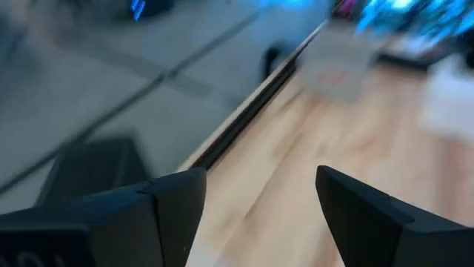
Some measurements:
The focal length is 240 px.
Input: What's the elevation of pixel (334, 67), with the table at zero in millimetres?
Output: 72 mm
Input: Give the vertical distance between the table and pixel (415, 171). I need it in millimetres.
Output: 0 mm
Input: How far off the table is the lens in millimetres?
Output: 341 mm
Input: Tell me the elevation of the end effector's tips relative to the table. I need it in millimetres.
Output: 248 mm
